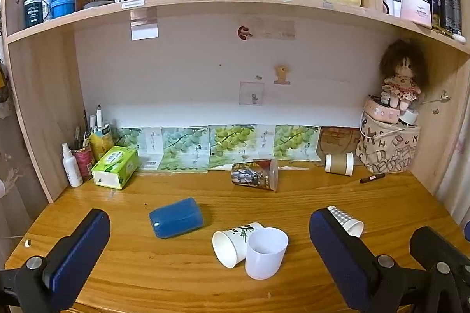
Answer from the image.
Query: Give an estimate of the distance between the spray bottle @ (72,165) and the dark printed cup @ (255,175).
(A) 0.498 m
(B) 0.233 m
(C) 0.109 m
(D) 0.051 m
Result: (A)
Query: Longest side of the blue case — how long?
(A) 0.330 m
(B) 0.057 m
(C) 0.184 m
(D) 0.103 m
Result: (D)
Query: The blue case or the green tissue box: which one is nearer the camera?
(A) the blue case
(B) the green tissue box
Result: (A)
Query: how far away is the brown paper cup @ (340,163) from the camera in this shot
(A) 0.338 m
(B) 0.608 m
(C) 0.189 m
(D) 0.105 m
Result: (B)
